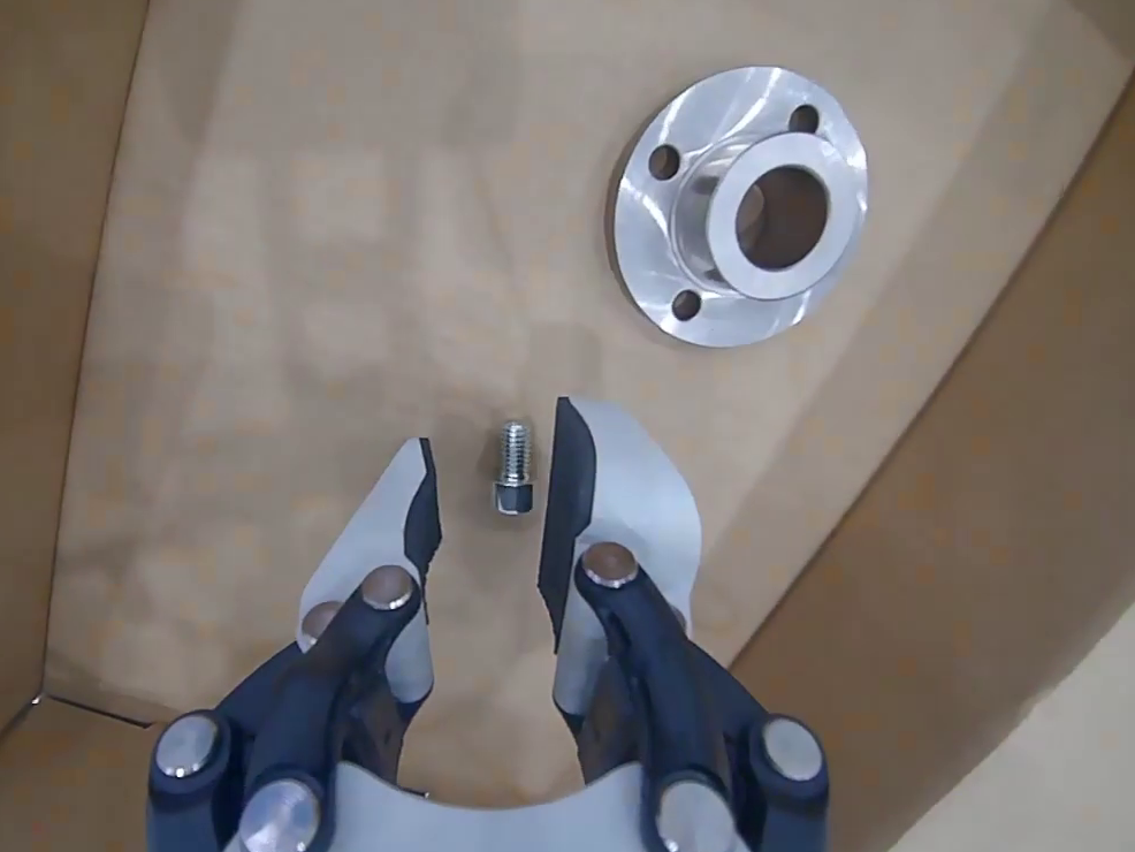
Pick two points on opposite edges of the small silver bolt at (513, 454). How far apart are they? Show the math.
Physical size ≈ 2.4 cm
Edge pixels: (513, 420), (513, 515)
Size in pixels = 515 − 420 = 95 px
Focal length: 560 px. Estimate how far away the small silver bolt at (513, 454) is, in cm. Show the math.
Depth = focal length × physical size ÷ size in pixels = 560 × 2.4 ÷ 95 = 14.1 cm
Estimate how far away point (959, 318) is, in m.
0.134
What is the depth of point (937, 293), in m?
0.131
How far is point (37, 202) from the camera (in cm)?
8.4
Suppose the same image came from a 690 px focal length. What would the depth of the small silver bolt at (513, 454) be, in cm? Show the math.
Depth = focal length × physical size ÷ size in pixels = 690 × 2.4 ÷ 95 = 17.4 cm
